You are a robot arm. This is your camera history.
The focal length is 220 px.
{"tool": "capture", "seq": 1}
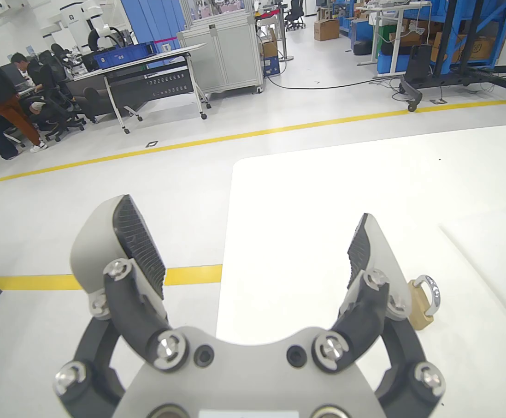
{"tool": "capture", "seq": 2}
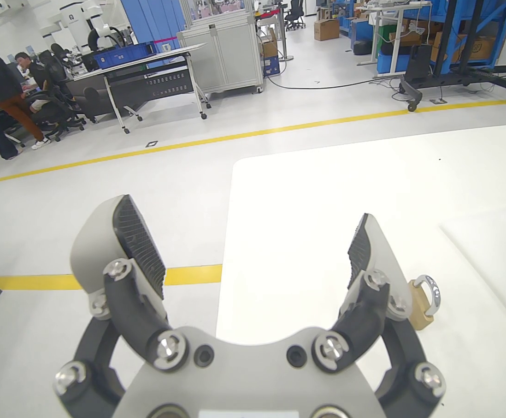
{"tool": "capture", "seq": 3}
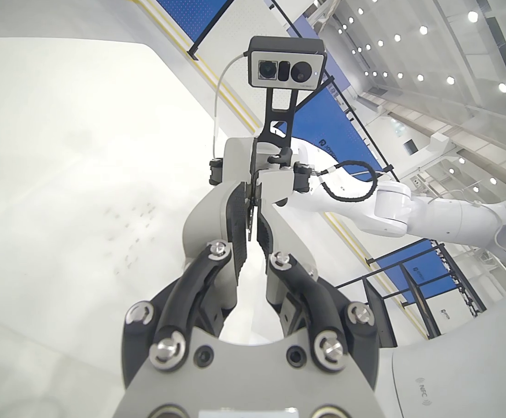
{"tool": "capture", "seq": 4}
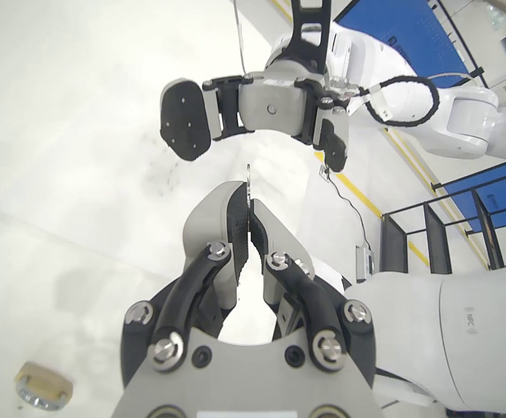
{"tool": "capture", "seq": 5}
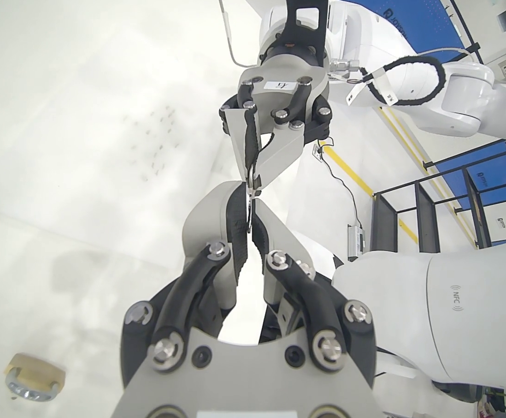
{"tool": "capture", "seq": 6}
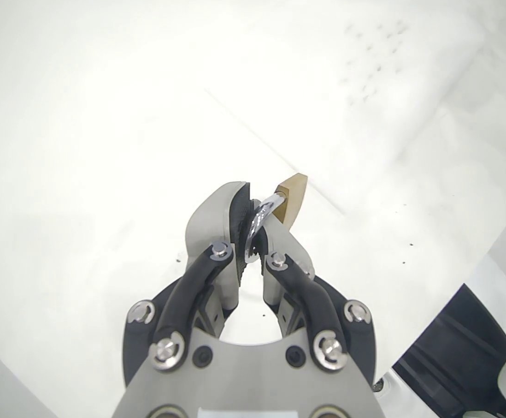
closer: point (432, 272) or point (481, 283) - point (432, 272)
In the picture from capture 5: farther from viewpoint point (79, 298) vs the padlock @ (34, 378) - point (79, 298)
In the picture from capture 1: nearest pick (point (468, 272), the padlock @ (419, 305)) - the padlock @ (419, 305)
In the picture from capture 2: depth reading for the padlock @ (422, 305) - 220mm
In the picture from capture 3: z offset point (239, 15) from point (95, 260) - 2248mm
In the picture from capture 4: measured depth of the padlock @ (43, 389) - 155mm
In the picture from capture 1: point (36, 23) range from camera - 4527mm
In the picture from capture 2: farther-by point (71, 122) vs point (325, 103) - 1087mm
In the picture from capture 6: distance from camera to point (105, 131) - 202mm
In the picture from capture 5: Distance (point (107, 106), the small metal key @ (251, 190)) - 250mm
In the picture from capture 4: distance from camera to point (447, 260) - 1874mm
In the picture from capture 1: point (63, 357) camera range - 1009mm
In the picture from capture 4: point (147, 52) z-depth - 337mm
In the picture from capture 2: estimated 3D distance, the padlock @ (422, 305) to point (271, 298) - 166mm
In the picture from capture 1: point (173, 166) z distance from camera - 2021mm
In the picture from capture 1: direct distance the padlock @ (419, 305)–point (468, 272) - 110mm
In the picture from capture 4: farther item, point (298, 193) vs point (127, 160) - point (298, 193)
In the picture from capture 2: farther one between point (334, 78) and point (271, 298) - point (334, 78)
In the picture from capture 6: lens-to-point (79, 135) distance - 199mm
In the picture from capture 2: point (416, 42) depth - 2321mm
